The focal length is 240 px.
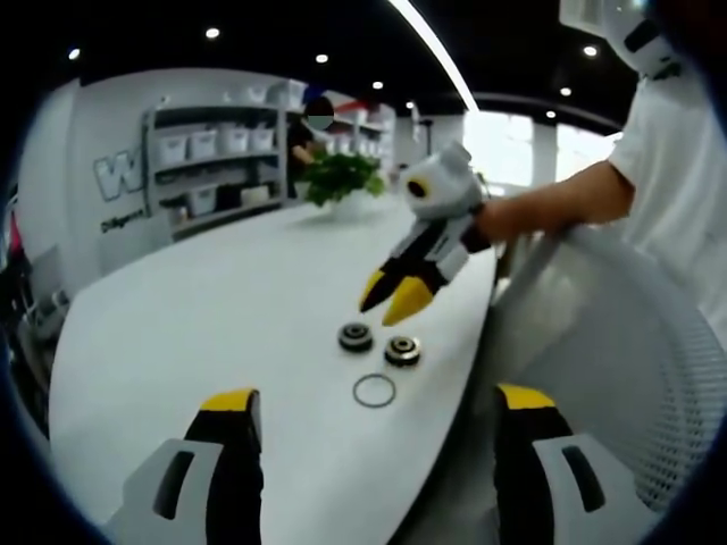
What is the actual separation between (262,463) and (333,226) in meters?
0.816

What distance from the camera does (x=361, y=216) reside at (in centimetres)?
104.2

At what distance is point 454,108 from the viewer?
158.31 inches

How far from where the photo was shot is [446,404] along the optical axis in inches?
8.33

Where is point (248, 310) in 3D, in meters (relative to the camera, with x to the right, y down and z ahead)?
(-0.208, 0.053, 0.368)

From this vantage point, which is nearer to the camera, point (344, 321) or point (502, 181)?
point (344, 321)

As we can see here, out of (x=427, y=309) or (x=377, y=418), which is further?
(x=427, y=309)

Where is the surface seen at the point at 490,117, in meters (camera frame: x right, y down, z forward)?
(2.451, -3.349, 3.739)

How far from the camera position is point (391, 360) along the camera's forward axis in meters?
0.262

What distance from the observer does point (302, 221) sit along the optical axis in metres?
0.983

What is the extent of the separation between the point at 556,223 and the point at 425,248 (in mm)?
189

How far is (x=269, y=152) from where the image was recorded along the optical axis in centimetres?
204.5

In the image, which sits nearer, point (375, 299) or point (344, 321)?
point (375, 299)

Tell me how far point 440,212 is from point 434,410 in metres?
0.203

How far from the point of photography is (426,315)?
1.174 feet

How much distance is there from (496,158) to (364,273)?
4.979 m

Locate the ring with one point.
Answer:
[374, 390]

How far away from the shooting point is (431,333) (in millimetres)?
318
